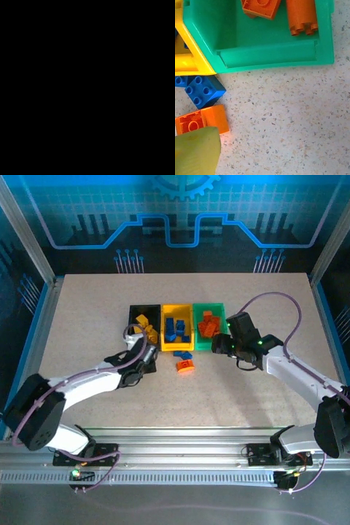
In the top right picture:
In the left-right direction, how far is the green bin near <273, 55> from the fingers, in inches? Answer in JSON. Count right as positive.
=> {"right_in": -0.5}
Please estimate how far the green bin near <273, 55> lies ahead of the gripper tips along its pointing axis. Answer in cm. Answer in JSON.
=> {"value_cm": 10.4}
